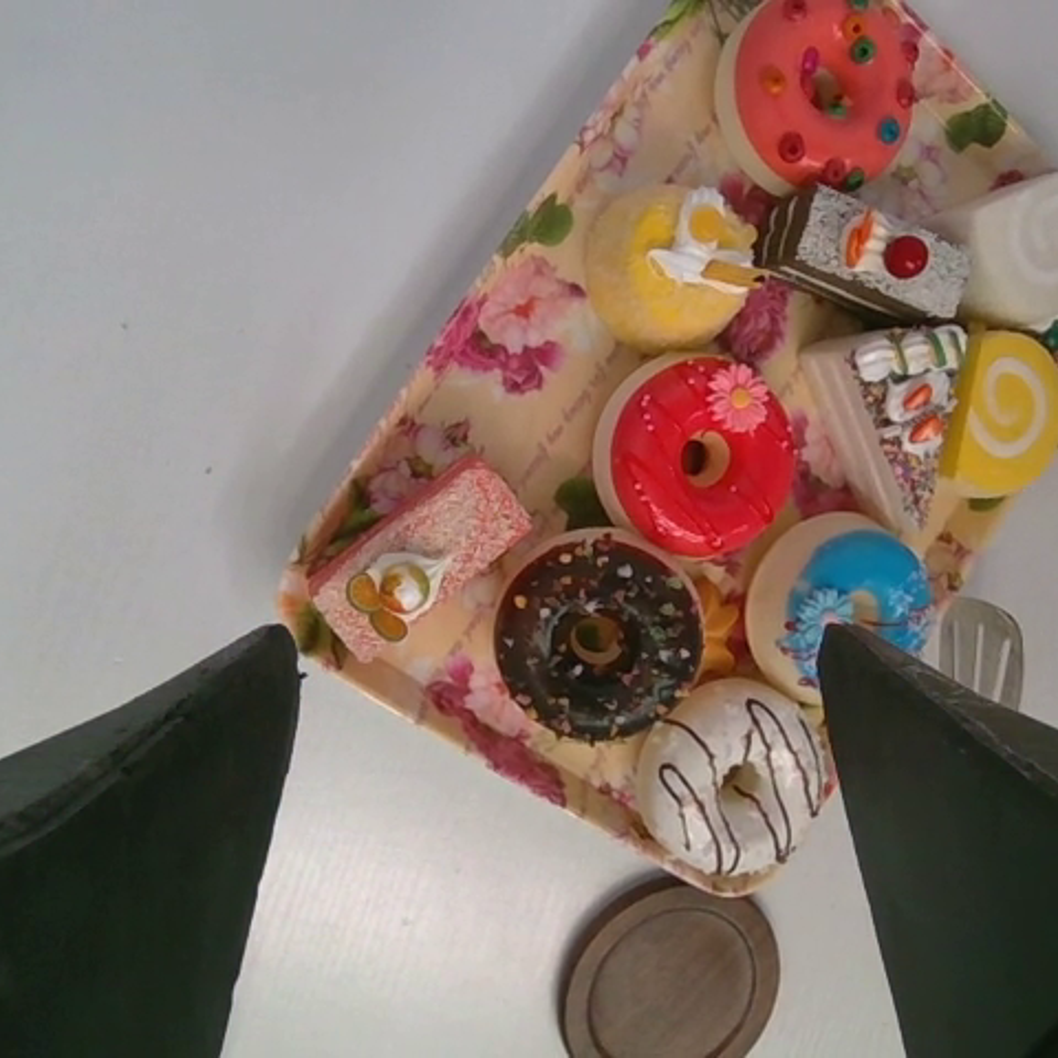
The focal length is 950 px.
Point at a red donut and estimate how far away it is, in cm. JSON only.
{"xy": [702, 455], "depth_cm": 32.0}
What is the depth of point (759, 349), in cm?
33.6
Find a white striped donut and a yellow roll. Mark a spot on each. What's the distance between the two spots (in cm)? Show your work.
White striped donut: at (735, 779), depth ≈ 34.4 cm
Yellow roll: at (1001, 408), depth ≈ 33.1 cm
Difference in the image plane ≈ 16.1 cm
Depth difference = 34.4 - 33.1 = 1.3 cm
Straight-line distance = sqrt(difference in the image plane^2 + depth difference^2) = sqrt(16.1^2 + 1.3^2) = 16.2 cm
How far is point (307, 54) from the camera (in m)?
0.284
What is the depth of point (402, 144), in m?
0.295
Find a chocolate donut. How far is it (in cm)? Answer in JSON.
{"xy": [596, 635], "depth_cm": 30.3}
